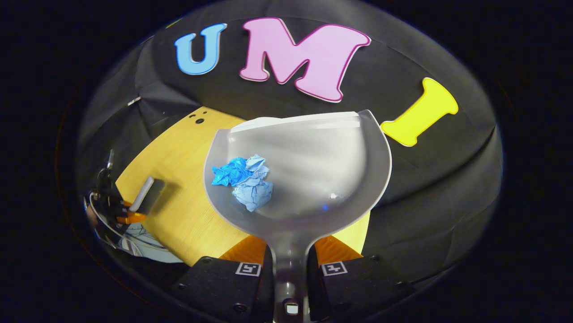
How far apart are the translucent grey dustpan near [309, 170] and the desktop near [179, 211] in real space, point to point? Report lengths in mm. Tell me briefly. Close to 483 mm.
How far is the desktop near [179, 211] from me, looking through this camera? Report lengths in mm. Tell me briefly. 365 mm from the camera.
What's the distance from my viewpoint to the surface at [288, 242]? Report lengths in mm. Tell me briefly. I'd say 100 mm.
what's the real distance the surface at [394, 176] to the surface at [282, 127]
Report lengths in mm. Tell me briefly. Estimated: 585 mm.
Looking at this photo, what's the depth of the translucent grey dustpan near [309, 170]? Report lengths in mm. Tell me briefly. The camera is 156 mm from the translucent grey dustpan near [309, 170].
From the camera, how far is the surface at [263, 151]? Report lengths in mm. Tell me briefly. It's roughly 172 mm from the lens.
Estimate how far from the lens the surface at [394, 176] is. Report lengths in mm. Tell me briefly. Approximately 497 mm.
